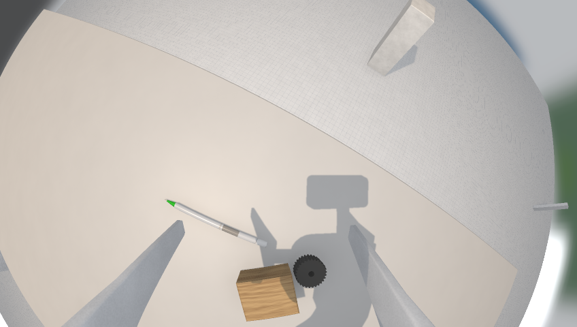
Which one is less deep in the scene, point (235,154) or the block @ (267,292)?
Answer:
block @ (267,292)
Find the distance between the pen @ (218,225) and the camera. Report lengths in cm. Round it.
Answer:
23
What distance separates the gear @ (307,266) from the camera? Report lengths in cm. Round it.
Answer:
21
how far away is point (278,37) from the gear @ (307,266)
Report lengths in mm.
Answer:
1481
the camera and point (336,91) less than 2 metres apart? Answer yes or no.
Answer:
yes
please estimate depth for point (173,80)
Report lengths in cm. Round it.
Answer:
26
